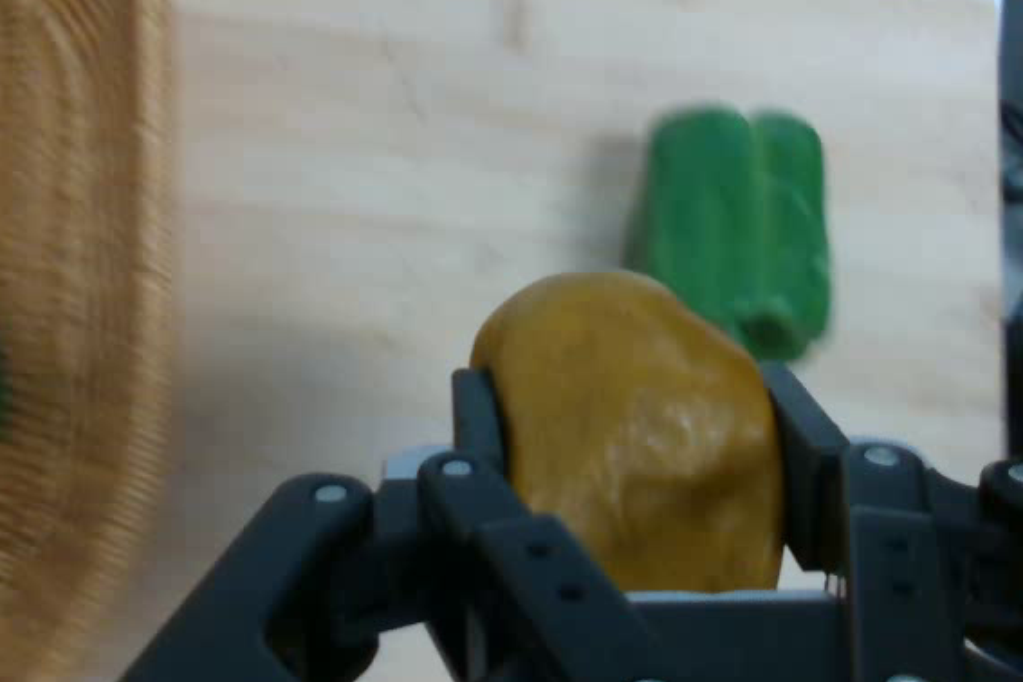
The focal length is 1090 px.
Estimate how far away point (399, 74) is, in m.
0.401
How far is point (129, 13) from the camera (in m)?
0.359
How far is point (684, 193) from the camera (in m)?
0.340
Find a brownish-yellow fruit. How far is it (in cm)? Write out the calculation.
Location: (635, 410)
Endpoints: (508, 440), (773, 425)
Size in pixels = √((773 - 508)² + (440 - 425)²) = 265 px
Real size ≈ 4.1 cm
Distance from the camera = focal length × real size / size in pixels = 1090 × 4.1 / 265 = 16.9 cm
